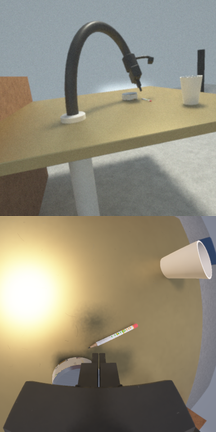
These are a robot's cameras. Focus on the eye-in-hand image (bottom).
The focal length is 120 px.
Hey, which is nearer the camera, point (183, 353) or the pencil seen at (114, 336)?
the pencil seen at (114, 336)
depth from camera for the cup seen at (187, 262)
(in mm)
160 millimetres
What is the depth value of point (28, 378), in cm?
15.2 centimetres
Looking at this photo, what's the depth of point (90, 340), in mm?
188 millimetres
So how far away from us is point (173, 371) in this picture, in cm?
31.5 centimetres
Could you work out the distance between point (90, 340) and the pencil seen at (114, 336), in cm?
4.1 centimetres
